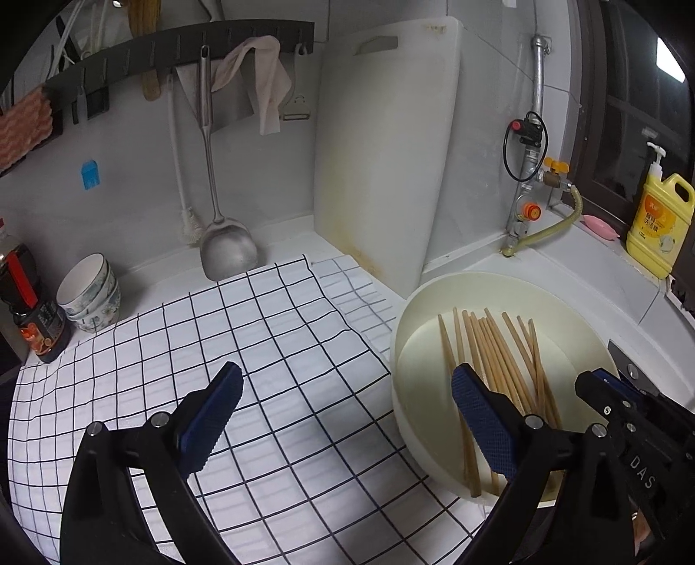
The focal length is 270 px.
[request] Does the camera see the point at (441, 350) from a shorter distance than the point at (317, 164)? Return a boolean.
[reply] true
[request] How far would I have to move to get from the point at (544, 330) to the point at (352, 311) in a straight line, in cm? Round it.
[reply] 28 cm
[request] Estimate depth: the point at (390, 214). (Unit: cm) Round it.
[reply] 35 cm
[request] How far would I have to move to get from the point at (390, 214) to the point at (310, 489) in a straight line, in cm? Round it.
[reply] 34 cm
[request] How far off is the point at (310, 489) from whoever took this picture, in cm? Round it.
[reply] 18 cm
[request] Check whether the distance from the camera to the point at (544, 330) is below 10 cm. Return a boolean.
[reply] false
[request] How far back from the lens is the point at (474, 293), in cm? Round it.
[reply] 32 cm
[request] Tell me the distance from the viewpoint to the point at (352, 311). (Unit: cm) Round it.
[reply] 36 cm
